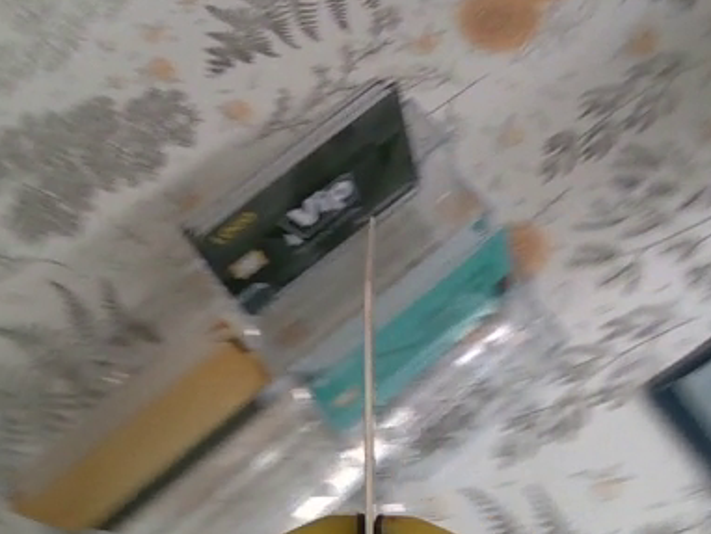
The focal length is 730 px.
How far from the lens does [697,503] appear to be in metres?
0.295

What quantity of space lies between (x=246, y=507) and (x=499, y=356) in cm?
13.1

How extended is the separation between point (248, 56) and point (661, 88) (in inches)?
8.86

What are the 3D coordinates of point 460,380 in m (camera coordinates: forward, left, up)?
(0.327, -0.047, -0.052)

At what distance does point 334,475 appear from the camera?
1.037 feet

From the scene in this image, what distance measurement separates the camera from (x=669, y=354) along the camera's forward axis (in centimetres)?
32.1

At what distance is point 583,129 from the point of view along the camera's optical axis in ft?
1.224

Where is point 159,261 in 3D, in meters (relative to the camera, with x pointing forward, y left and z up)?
(0.370, 0.100, 0.003)

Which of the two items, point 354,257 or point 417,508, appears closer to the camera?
point 354,257

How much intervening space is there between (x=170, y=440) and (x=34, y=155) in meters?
0.228

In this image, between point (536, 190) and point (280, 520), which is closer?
point (280, 520)

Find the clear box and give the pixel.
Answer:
(309,347)

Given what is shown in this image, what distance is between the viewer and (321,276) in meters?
0.282

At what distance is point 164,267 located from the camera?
36.8 centimetres

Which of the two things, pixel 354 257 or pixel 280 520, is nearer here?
pixel 354 257

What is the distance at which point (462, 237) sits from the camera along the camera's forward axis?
0.271 meters

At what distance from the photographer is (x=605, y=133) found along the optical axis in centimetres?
37.1

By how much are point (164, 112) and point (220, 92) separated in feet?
0.109
